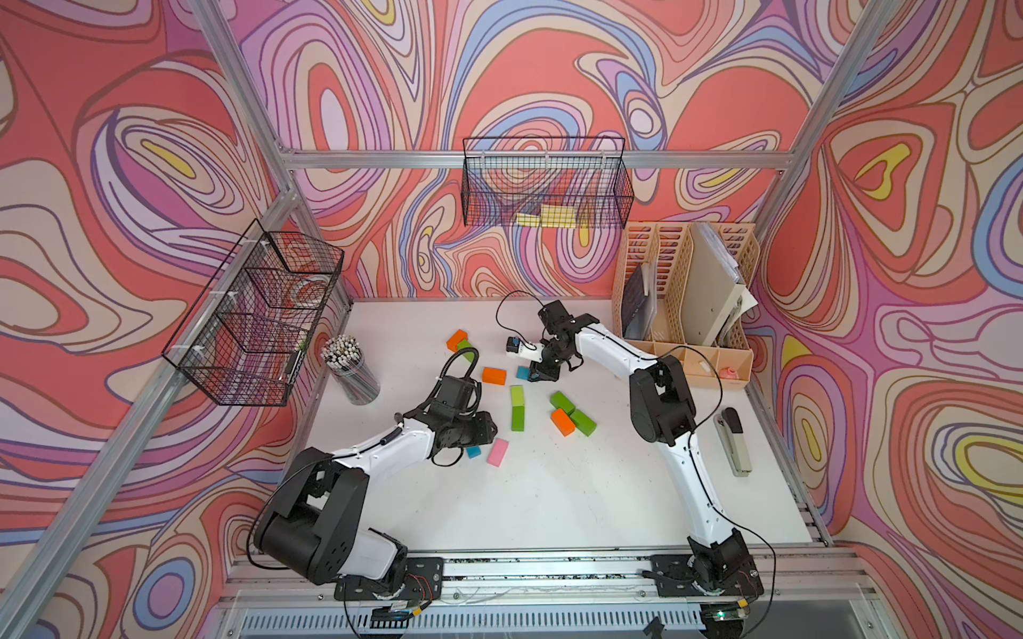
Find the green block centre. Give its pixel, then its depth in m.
(517, 414), 0.974 m
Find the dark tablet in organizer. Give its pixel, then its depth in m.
(639, 310), 1.060 m
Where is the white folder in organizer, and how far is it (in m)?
(715, 295), 0.883 m
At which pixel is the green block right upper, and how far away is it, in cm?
(559, 400), 98.8 cm
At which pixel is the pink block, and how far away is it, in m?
(498, 448), 0.920 m
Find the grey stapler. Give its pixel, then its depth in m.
(729, 424), 0.913 m
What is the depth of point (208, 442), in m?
0.72
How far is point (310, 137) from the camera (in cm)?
88.2
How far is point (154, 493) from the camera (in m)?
0.61
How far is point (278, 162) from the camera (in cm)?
89.2
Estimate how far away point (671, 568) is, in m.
0.75
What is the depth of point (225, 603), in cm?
73.6
